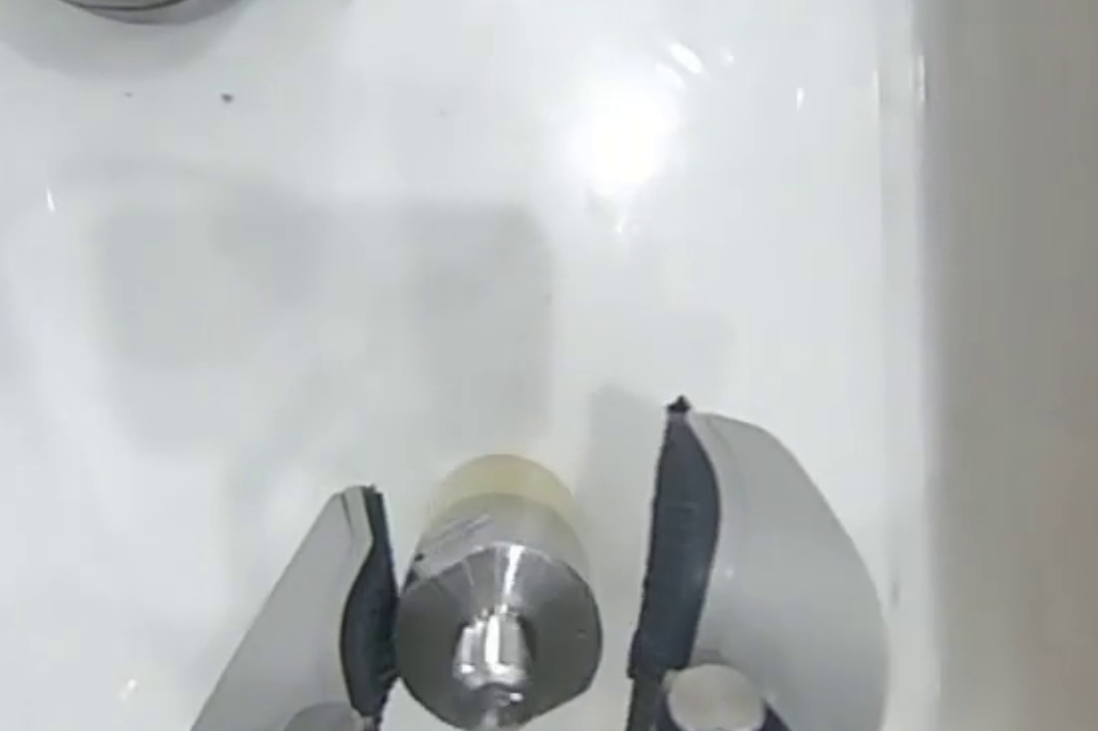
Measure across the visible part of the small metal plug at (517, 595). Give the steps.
Real span: about 2.2 cm
Edge pixels: (401, 595), (592, 595)
Span in pixels = 592 - 401 = 191 px
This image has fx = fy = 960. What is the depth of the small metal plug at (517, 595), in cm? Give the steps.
Depth = focal length * real span / span in pixels = 960 * 2.2 / 191 = 11.1 cm
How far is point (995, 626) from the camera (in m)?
0.150
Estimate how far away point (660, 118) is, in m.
0.139
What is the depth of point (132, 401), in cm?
14.9
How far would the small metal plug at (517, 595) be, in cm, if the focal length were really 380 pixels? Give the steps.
Depth = focal length * real span / span in pixels = 380 * 2.2 / 191 = 4.4 cm
